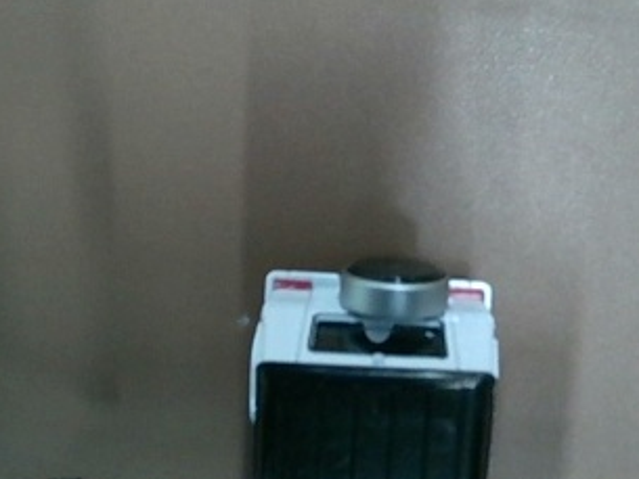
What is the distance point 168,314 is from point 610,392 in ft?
0.356

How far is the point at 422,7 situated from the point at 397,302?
6.8cm

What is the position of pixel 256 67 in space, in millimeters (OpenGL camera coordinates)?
(-14, 38, -181)

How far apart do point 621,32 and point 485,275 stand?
0.209 ft

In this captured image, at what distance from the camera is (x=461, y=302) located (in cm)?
17.0

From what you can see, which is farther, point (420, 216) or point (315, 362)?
point (420, 216)

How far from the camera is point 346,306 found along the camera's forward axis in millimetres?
159

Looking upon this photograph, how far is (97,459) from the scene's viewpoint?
204mm

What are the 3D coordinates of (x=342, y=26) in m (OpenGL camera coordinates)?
(0.005, 0.047, -0.179)

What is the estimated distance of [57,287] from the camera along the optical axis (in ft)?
0.640

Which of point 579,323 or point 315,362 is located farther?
point 579,323

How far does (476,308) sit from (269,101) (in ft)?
0.214

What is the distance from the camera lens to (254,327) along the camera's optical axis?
195 millimetres

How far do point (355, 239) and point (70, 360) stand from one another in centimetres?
7.4

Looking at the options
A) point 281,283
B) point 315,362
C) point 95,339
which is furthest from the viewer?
point 95,339

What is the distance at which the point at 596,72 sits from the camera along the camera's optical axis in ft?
0.584

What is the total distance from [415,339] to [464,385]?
0.014 meters

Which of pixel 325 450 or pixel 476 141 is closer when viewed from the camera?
pixel 325 450

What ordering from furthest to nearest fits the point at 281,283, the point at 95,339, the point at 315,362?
the point at 95,339 > the point at 281,283 > the point at 315,362

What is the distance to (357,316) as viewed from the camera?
0.158 meters

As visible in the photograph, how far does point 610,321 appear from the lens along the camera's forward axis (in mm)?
191

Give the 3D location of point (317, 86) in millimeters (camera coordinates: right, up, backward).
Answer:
(0, 34, -182)

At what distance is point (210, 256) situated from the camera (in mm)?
191
